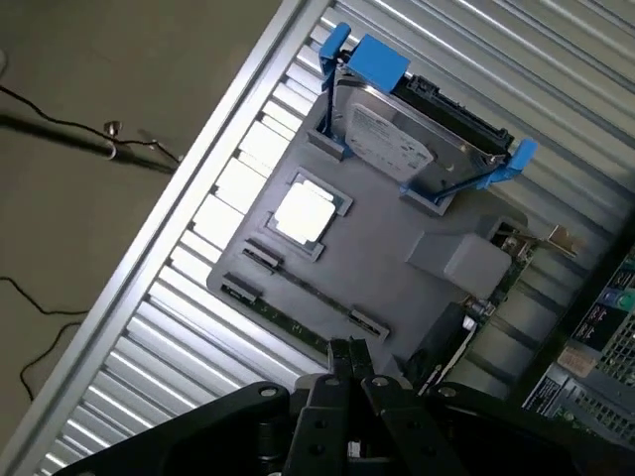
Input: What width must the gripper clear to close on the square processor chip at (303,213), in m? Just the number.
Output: 0.043
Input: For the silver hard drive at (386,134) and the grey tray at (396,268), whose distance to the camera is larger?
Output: grey tray
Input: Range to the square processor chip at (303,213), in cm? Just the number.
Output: 33.3
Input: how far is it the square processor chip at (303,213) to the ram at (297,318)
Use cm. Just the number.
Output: 9.5
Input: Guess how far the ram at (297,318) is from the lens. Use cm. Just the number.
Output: 35.0
